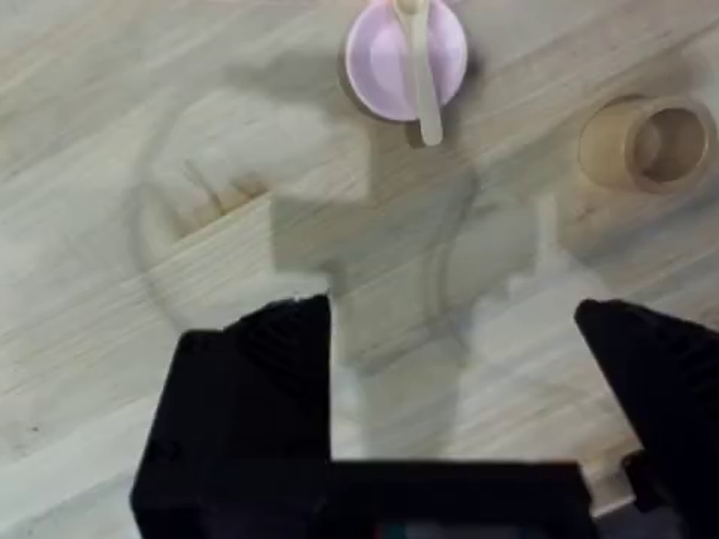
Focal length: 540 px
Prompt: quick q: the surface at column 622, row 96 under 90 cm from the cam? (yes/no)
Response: yes

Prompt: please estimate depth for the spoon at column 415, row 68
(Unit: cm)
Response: roughly 36.1 cm

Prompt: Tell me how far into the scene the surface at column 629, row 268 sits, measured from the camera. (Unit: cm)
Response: roughly 41.5 cm

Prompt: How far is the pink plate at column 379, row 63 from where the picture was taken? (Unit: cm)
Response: roughly 36.6 cm

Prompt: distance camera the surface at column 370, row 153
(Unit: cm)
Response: roughly 38.3 cm

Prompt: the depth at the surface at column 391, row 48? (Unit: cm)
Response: roughly 36.4 cm

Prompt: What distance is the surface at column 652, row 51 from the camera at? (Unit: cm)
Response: roughly 38.1 cm

